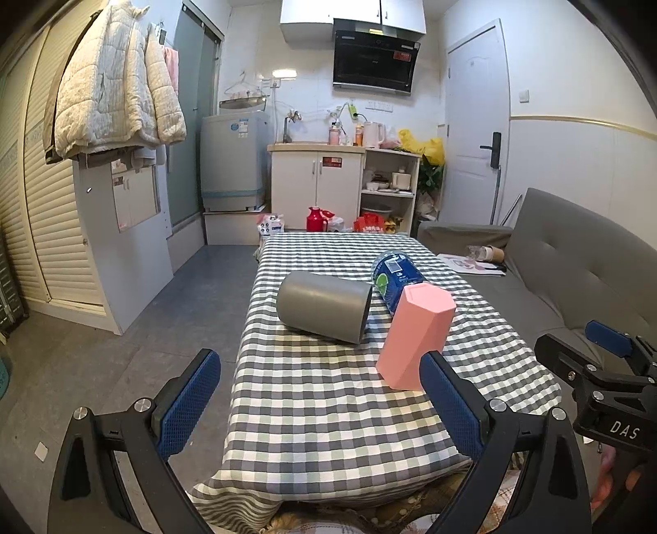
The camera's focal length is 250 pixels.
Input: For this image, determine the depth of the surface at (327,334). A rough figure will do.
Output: 280 millimeters
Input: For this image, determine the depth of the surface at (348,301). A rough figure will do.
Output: 263 millimeters
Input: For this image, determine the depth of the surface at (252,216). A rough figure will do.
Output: 1902 millimeters
